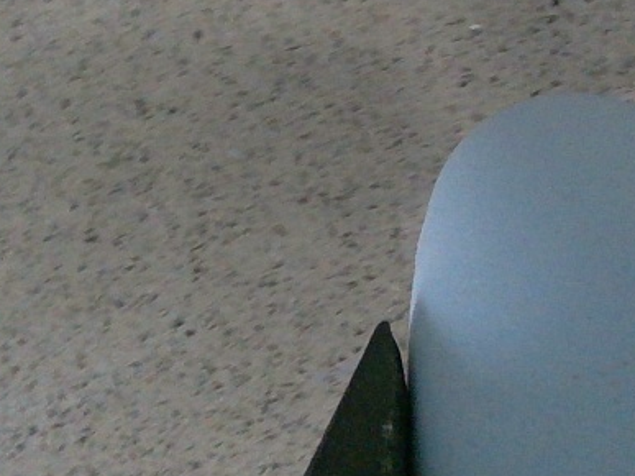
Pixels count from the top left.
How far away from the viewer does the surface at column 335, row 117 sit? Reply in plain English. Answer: The depth of the surface at column 335, row 117 is 8.1 inches.
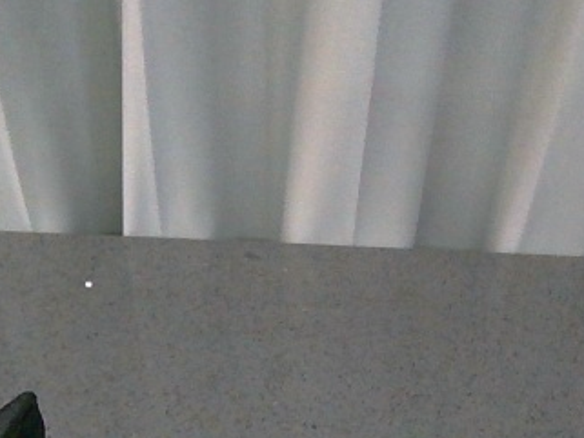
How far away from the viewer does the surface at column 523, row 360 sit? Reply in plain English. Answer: The depth of the surface at column 523, row 360 is 21.1 inches.
